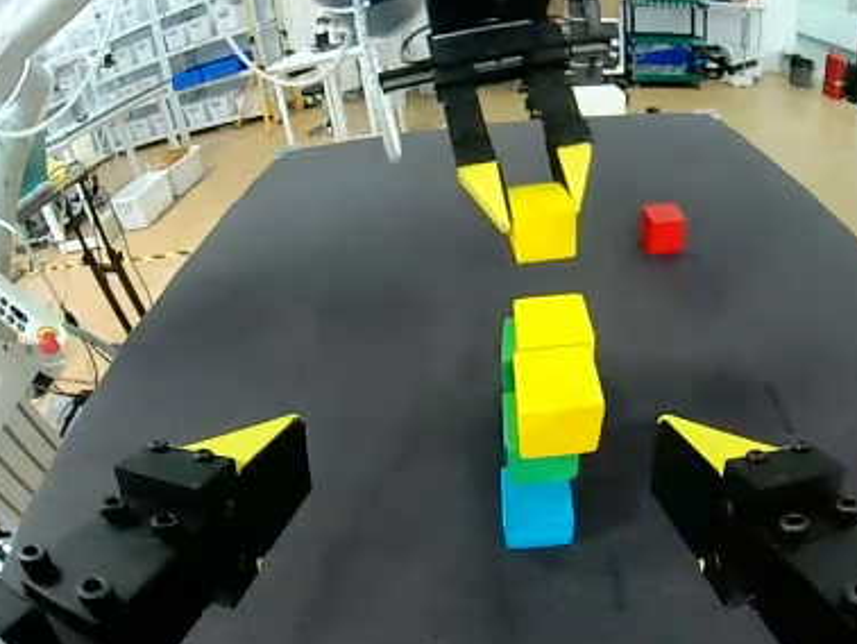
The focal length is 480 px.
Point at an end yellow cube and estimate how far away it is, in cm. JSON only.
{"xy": [545, 318], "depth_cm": 19.4}
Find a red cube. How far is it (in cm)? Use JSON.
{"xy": [660, 225], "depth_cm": 36.8}
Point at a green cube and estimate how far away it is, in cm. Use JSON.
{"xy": [531, 470], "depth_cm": 18.6}
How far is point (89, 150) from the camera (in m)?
0.991
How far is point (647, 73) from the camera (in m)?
3.659
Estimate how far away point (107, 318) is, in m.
1.579
